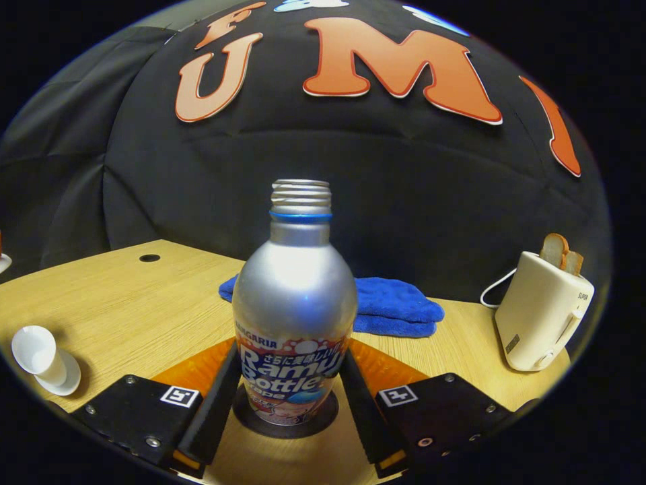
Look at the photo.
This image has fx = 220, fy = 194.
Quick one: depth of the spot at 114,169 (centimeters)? 36.0 cm, roughly.
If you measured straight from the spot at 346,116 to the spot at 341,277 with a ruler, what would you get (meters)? Looks like 0.315 m.
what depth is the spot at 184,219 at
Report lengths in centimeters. 43.8 cm from the camera.
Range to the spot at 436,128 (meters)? About 0.256 m.
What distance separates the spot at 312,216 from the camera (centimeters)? It's 8.3 cm away.
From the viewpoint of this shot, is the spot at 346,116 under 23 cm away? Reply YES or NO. NO
